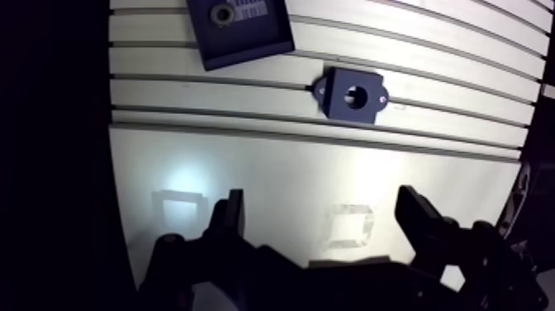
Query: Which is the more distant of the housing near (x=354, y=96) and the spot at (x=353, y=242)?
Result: The spot at (x=353, y=242).
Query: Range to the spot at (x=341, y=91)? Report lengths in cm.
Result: Approx. 43.4cm.
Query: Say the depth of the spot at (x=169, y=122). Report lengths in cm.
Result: Approx. 47.2cm.
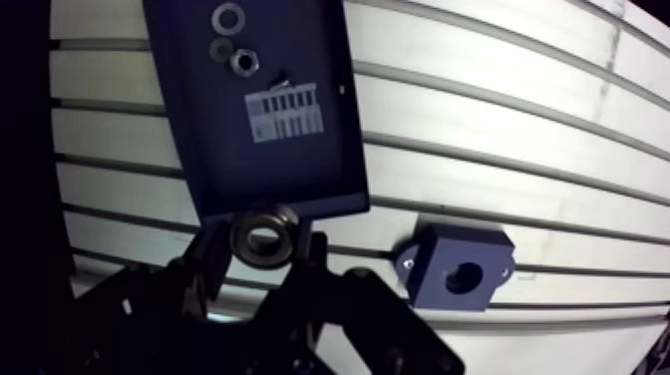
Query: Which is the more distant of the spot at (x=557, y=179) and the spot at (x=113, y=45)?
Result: The spot at (x=557, y=179).
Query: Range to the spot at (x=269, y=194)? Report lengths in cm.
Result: Approx. 28.4cm.
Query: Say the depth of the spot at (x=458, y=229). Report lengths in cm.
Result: Approx. 30.6cm.
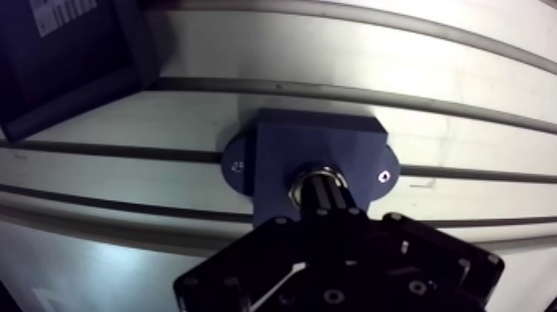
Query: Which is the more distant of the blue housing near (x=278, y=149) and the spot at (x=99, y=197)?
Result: The spot at (x=99, y=197).
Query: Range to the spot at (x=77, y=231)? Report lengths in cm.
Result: Approx. 24.0cm.
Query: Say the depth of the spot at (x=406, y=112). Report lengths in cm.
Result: Approx. 19.1cm.
